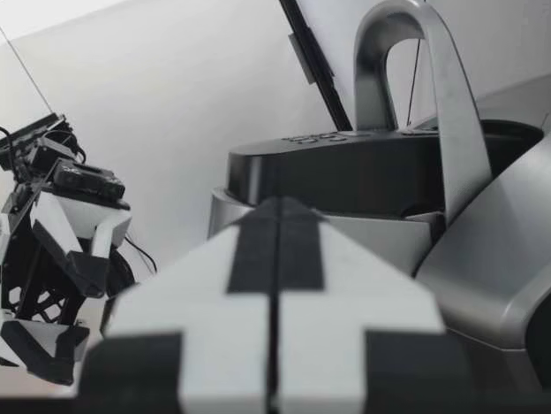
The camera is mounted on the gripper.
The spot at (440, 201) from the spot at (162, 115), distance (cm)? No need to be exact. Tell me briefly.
The spot at (162, 115) lies at a distance from the spot at (440, 201) of about 70 cm.
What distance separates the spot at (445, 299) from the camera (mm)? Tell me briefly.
In camera coordinates, the spot at (445, 299) has a depth of 250 mm.
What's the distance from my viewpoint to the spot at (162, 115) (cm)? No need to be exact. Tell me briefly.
The depth of the spot at (162, 115) is 91 cm.
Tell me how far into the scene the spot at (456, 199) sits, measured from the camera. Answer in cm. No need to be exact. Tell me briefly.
From where the picture was taken, the spot at (456, 199) is about 27 cm away.
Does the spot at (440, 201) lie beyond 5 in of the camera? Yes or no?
yes
